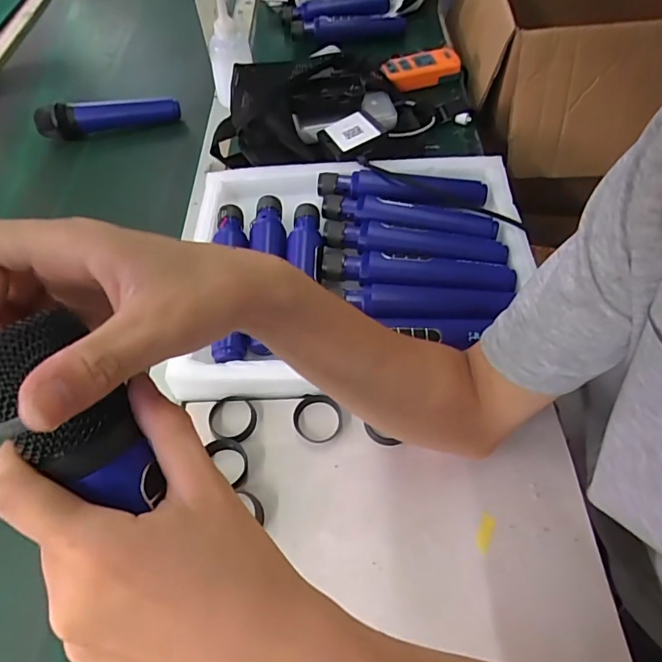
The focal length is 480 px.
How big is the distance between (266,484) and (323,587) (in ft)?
0.30

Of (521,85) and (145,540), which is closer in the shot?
(145,540)

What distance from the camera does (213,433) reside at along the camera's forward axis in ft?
1.40

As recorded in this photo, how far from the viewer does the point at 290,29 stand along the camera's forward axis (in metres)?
0.80

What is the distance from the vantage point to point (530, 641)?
342 mm

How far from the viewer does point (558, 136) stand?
0.69 m

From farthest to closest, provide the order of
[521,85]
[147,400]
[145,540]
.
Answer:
[521,85] → [147,400] → [145,540]

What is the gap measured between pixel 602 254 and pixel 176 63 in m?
0.97

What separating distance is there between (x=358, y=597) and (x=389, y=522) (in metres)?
0.06

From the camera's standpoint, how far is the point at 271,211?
0.52m

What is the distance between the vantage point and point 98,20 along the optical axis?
950 millimetres

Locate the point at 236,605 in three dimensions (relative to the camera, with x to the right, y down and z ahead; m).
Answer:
(-0.034, 0.100, 0.173)

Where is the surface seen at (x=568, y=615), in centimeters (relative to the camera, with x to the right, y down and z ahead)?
(17.5, 21.0, 35.1)

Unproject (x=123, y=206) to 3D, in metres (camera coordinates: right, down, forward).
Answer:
(-0.333, -0.201, 0.766)

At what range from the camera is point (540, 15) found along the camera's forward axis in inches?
38.12

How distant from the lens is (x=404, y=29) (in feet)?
2.74

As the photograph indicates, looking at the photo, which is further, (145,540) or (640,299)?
(640,299)

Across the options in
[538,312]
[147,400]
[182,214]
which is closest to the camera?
[147,400]

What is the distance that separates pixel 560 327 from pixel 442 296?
160mm

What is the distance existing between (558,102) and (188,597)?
29.46 inches

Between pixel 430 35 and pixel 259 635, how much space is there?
979 mm

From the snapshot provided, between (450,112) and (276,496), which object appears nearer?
(276,496)

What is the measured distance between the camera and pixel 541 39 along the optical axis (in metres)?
0.63
